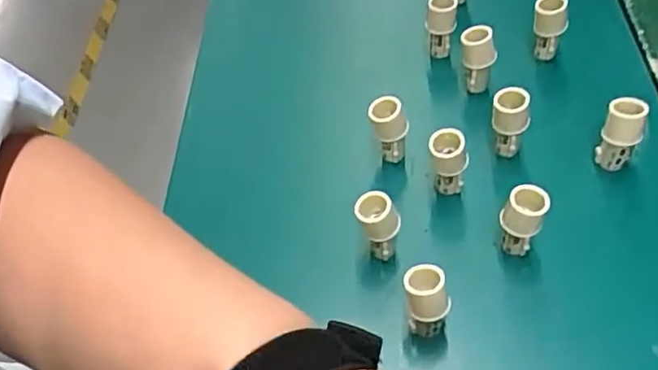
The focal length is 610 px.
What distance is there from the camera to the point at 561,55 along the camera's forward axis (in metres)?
0.408

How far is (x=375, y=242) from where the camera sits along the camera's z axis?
326 mm

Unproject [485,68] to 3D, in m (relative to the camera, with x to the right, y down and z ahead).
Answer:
(0.097, -0.072, 0.387)

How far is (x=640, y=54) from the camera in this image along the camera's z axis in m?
0.403

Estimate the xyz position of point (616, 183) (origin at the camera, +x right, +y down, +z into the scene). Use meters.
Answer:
(0.163, -0.001, 0.356)

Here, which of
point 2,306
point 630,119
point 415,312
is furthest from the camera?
point 630,119

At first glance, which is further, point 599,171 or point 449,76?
point 449,76

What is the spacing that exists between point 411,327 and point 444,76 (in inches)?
8.32

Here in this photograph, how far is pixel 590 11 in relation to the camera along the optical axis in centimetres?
42.3

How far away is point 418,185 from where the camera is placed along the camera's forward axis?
374 mm

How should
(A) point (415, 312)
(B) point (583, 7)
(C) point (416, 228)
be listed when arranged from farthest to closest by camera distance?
(B) point (583, 7) → (C) point (416, 228) → (A) point (415, 312)

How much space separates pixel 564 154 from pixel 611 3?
137mm

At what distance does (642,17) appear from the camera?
429 millimetres

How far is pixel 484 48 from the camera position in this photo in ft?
1.243

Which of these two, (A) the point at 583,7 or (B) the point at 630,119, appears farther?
(A) the point at 583,7

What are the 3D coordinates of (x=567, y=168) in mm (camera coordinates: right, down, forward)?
(139, -9, 366)

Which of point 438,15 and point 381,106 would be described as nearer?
point 381,106

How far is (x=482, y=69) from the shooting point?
38.8 centimetres

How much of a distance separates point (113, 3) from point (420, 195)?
135.7 cm

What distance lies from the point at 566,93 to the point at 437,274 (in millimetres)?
178

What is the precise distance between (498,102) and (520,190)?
6.3 centimetres

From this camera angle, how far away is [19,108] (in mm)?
245

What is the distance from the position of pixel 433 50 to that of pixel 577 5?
3.94 inches
